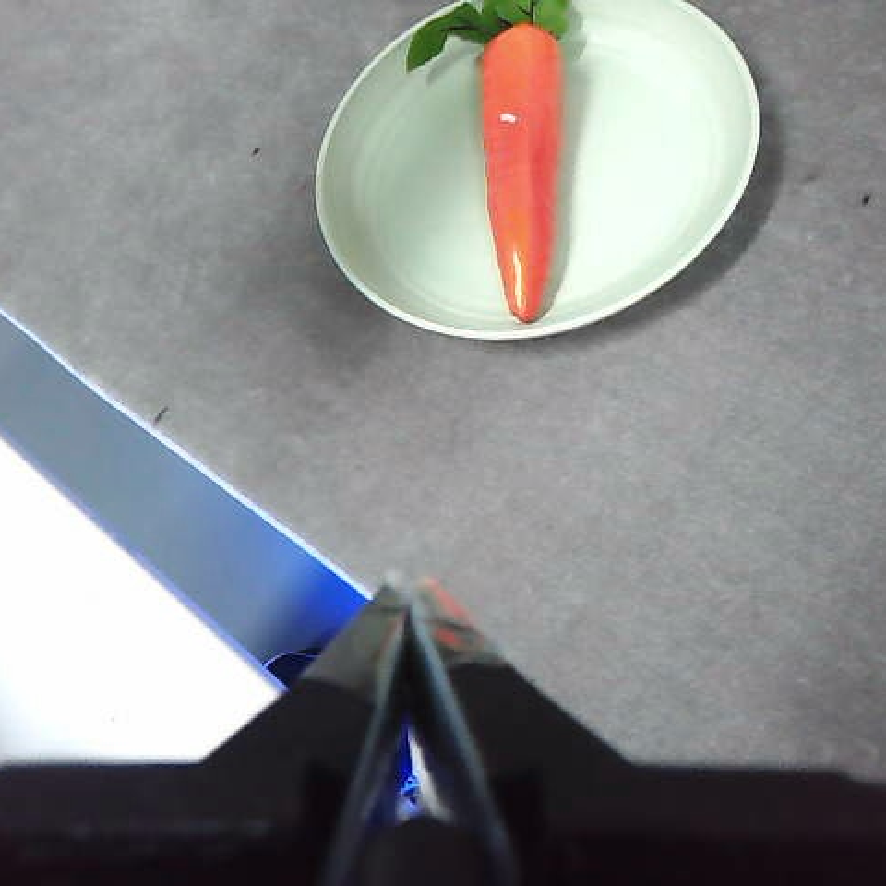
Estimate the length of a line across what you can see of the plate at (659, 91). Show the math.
Physical size ≈ 19.7 cm
Edges: (316, 203), (756, 140)
Size in the image = √((756 - 316)² + (203 - 140)²) = 444 px
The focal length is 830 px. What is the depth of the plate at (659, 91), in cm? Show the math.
Depth = focal length · physical size / size in the image = 830 · 19.7 / 444 = 36.8 cm
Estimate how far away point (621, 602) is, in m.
0.316
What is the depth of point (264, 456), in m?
0.383
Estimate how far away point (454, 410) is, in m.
0.366
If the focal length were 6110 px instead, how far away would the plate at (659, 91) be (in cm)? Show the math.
Depth = focal length · physical size / size in the image = 6110 · 19.7 / 444 = 271.1 cm
